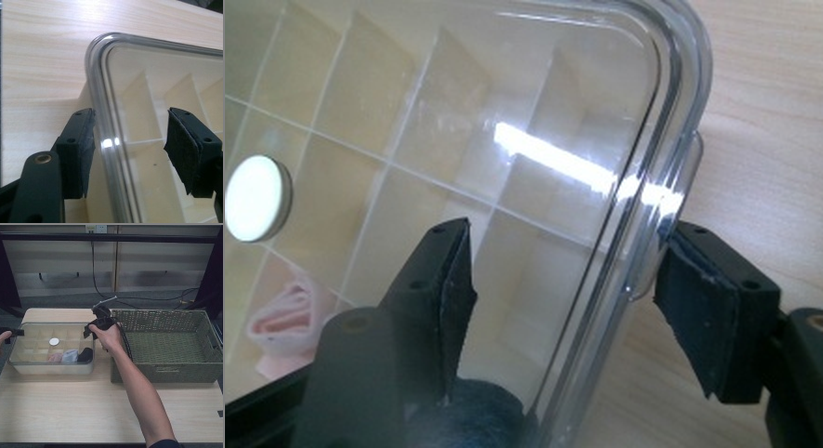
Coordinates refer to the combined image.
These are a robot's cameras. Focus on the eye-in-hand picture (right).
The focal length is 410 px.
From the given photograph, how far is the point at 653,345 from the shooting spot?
0.168 meters

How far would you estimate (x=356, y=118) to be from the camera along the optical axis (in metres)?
0.215

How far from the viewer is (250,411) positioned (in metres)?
0.061

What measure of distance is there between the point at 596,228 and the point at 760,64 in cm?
9.4

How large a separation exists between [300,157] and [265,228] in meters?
0.061

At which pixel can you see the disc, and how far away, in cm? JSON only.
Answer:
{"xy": [257, 198], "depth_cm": 16.0}

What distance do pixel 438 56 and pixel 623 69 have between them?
0.083 metres

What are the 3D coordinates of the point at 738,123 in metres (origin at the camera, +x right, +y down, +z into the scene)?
(0.087, -0.041, 0.163)

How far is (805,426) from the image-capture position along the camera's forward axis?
0.063 m

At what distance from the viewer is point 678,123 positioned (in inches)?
3.93

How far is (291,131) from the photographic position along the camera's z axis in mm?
213

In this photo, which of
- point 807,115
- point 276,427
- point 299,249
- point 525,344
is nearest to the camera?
point 276,427

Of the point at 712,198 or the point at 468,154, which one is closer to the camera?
the point at 712,198

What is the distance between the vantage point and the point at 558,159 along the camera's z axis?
7.20 inches

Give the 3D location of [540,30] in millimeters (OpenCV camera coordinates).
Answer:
(6, -68, 142)

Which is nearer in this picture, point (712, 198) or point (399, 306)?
point (399, 306)

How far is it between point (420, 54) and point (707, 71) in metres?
0.161

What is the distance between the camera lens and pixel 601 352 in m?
0.106
